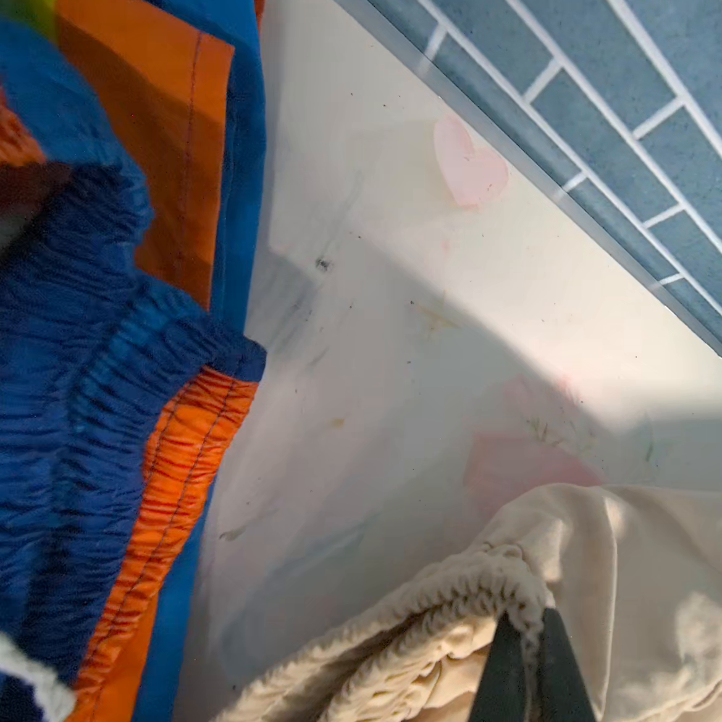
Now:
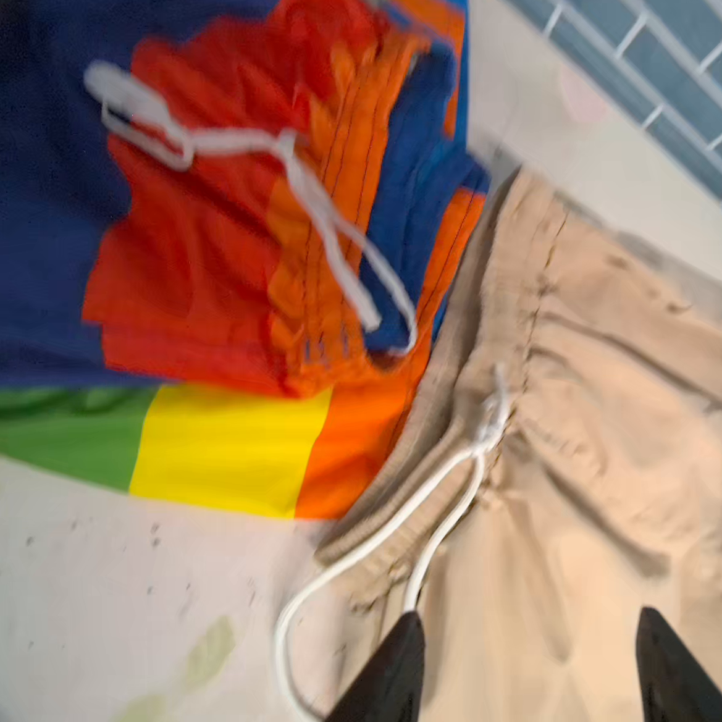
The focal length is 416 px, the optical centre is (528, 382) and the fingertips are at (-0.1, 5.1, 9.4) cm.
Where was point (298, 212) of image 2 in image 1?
out of view
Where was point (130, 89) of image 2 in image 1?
out of view
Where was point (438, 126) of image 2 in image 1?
[116, 289]
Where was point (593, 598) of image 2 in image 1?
out of view
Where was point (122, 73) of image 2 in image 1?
out of view
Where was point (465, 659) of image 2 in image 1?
out of view
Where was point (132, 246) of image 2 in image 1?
out of view
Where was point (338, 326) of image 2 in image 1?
out of view
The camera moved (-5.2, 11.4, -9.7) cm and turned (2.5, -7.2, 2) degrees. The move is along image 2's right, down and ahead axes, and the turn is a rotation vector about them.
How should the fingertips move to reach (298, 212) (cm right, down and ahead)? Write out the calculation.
Same point in image 1: out of view, so can't triangulate
Depth ≈ 19.8 cm
Right of the camera ≈ -10.9 cm
Down from the camera ≈ -7.6 cm
From the fingertips = (right, down, depth) − fingertips = (-10.9, -7.6, 19.8) − (-0.1, 5.1, 9.4) = (-10.8, -12.7, 10.4) cm
Would the fingertips close on that exact spot? no
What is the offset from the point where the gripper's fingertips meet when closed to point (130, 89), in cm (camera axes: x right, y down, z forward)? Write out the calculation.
Same point in image 1: out of view, so can't triangulate
Depth ≈ 17.5 cm
Right of the camera ≈ -16.7 cm
Down from the camera ≈ -11.6 cm
From the fingertips = (right, down, depth) − fingertips = (-16.7, -11.6, 17.5) − (-0.1, 5.1, 9.4) = (-16.6, -16.7, 8.1) cm
Would the fingertips close on that exact spot? no
